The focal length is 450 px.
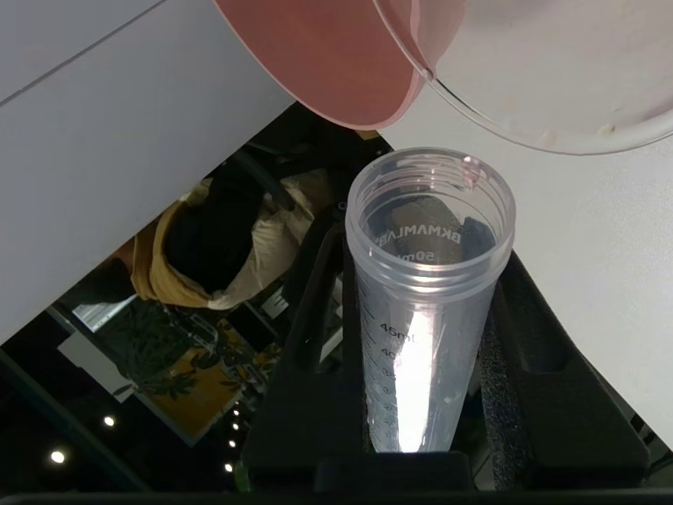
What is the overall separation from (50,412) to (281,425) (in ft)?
12.123

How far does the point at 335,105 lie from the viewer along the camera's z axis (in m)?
0.236

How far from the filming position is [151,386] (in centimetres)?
318.6

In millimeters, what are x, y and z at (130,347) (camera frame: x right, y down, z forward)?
(-1349, 624, 3103)

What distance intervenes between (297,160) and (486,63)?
0.860 meters

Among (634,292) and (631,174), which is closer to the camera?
(631,174)

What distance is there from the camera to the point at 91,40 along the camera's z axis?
13.66 inches

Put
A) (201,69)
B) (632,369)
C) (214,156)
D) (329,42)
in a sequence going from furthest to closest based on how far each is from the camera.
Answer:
(214,156), (201,69), (632,369), (329,42)

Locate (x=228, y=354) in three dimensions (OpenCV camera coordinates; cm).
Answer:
(-75.4, 72.4, 329.8)

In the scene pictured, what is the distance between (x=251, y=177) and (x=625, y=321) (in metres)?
0.838

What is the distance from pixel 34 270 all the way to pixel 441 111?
524 millimetres

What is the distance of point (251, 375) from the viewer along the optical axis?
334.8 cm

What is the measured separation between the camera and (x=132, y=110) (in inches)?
18.05

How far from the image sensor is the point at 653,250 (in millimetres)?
236

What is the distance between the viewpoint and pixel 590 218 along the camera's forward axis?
10.18 inches

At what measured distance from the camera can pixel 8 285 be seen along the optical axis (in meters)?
0.553

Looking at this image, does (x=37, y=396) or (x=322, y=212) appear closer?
(x=322, y=212)

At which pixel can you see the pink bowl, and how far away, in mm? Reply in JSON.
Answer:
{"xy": [324, 55], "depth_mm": 246}
